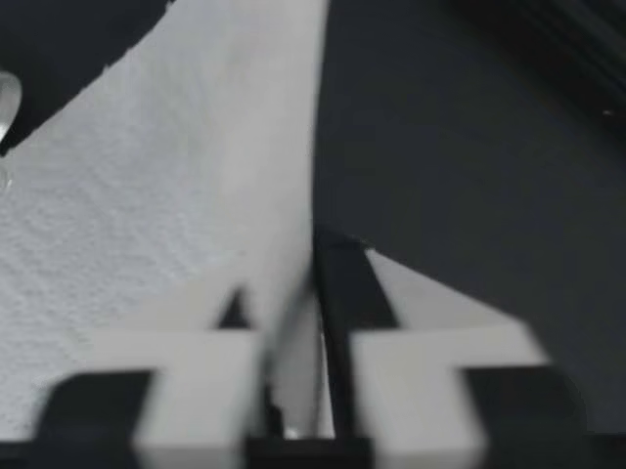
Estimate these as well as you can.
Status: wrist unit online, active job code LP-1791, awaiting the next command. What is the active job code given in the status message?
LP-1791
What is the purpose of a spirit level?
A spirit level is used to check whether a surface is horizontal or vertical.
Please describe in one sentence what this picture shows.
The picture shows a white, textured, sheet-like material against a dark background, with blurred black and white gripper parts along the bottom edge.
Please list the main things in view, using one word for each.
Sheet, gripper, background
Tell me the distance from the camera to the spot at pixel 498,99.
0.228 m
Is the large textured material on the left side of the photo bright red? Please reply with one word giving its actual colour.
White
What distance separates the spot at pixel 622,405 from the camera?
0.226 m
